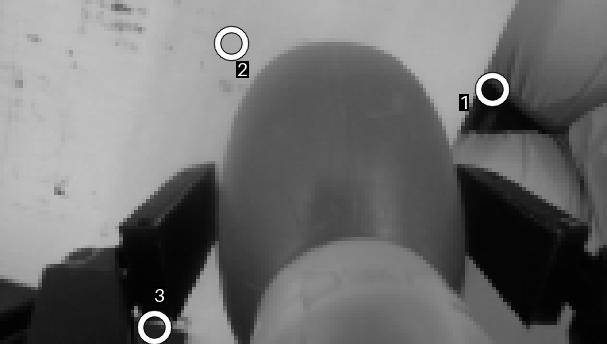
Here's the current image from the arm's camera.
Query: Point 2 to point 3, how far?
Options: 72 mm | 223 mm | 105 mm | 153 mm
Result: 223 mm
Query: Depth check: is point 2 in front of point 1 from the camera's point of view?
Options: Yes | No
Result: Yes
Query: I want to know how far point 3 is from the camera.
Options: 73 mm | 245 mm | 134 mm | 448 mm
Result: 245 mm
